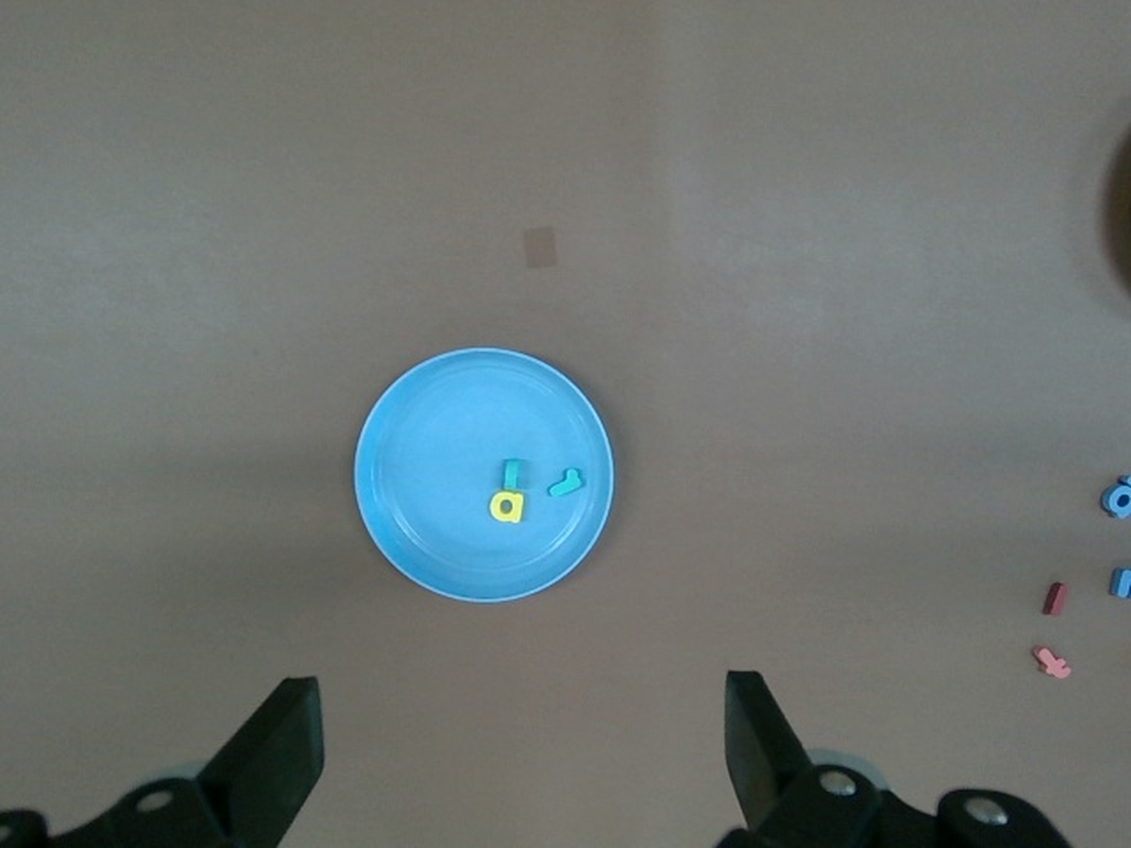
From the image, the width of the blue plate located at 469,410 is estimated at 19.6 cm.
